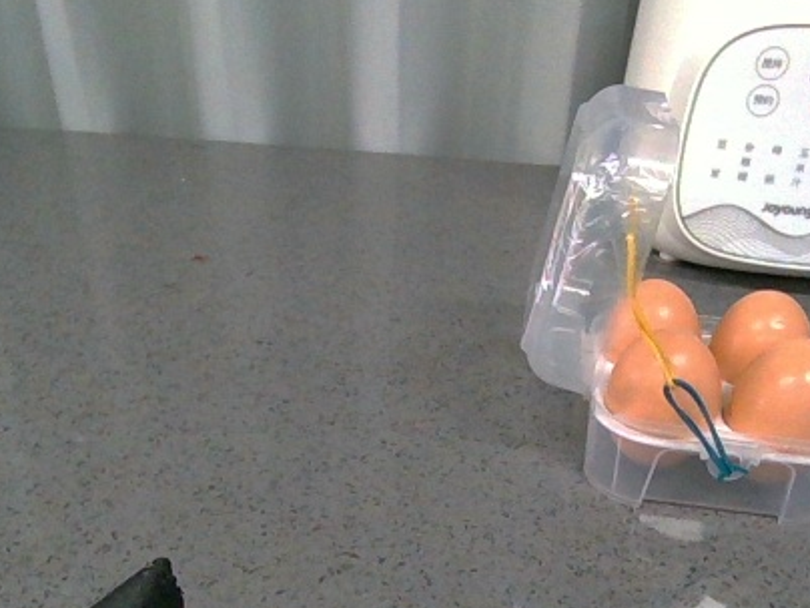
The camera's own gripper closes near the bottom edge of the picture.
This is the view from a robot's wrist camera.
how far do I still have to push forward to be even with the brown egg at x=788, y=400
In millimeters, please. 180 mm along the approach axis.
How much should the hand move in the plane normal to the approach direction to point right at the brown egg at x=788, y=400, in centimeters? Move 12.2 cm to the right and 7.0 cm down.
